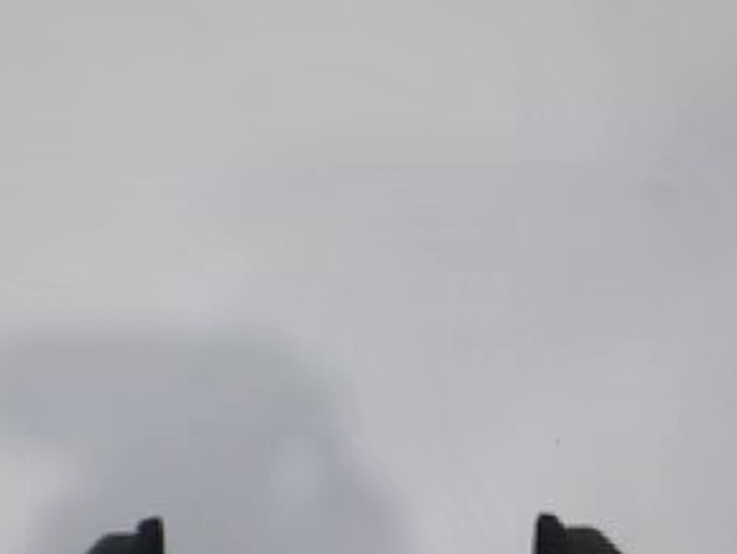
Operator: Can you measure point [705, 529] to point [378, 131] in cm?
Robot: about 17.5 cm
Operator: Judging from the image, how far is point [14, 149] from point [715, 218] in cm?
Robot: about 23.5 cm
Operator: How far off is point [715, 218] from whoever took this picture in cm?
Robot: about 42.6 cm
